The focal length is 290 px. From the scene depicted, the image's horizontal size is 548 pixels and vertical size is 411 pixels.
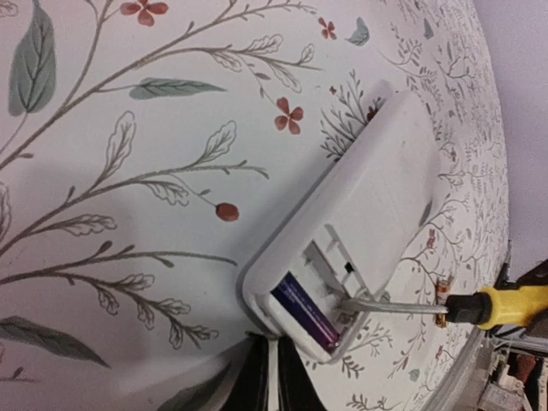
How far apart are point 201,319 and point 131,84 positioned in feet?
0.233

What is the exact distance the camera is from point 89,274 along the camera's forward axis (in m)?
0.063

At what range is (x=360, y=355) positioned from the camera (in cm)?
13.5

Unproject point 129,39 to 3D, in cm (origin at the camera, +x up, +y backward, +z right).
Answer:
(4.6, -6.7, -4.0)

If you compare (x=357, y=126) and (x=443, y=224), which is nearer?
(x=357, y=126)

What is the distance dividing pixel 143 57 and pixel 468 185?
301 millimetres

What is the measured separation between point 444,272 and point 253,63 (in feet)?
0.714

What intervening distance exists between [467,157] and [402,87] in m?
0.154

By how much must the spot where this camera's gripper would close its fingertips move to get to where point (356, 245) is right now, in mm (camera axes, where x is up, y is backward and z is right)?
(37, -5, 29)

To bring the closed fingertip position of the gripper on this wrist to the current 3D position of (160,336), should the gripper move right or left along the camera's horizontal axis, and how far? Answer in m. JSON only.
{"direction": "left", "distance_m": 0.032}

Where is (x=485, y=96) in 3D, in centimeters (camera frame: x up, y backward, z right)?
(16.8, -35.9, 34.1)

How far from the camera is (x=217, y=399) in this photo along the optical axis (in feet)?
0.277

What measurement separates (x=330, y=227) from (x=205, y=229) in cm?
3.9

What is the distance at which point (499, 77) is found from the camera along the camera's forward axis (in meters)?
0.475

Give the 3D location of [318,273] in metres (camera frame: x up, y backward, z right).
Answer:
(-0.024, -0.096, 0.016)

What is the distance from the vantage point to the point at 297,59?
4.15 inches

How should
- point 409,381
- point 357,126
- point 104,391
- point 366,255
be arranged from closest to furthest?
point 104,391 < point 366,255 < point 357,126 < point 409,381

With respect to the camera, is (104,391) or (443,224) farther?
(443,224)

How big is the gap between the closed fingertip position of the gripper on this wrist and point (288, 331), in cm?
1.4

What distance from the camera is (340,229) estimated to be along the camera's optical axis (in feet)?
0.307

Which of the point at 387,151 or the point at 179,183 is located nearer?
the point at 179,183

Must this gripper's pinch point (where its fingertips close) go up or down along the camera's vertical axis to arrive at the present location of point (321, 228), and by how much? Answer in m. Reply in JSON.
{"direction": "up", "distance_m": 0.044}

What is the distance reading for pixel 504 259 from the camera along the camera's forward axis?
486 mm

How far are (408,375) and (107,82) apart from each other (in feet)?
0.816

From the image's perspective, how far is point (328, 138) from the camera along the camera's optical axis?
11.6 centimetres

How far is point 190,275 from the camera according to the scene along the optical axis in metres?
0.080

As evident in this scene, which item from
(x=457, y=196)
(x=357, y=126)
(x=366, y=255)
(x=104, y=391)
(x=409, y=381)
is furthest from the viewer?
(x=457, y=196)
